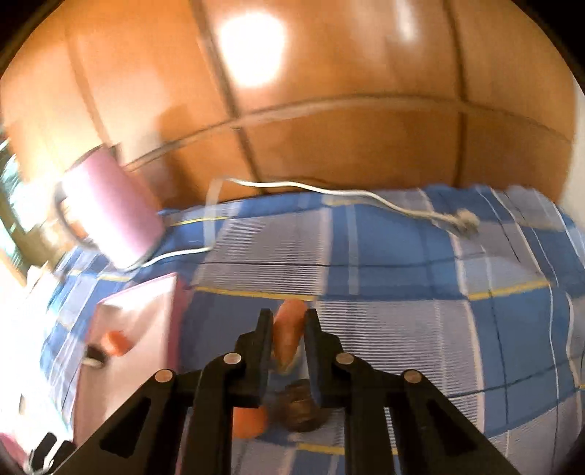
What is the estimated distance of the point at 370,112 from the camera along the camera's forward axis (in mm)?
277

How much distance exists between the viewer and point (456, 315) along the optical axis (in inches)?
6.92

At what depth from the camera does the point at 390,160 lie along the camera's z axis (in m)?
0.32

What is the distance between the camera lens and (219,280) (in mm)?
287

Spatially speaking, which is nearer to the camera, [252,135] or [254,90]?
[254,90]

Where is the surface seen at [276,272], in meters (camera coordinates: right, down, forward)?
(-0.014, 0.021, 0.275)

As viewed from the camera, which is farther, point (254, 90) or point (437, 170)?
point (437, 170)

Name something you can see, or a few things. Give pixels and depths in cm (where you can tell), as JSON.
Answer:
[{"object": "blue checked cloth", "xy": [421, 329], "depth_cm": 18.0}, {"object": "carrot", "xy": [289, 331]}]

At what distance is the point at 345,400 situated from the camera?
61mm

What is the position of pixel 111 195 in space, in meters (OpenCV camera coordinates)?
(-0.299, -0.101, 0.286)

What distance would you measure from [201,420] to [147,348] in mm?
246

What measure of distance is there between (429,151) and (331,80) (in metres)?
0.20

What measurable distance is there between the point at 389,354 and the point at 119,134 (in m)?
0.64

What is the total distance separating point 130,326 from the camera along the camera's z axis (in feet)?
0.84

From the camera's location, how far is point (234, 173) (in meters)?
0.41

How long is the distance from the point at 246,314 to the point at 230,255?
0.345 feet

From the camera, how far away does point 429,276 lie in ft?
0.71

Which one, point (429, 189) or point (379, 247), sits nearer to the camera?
point (379, 247)
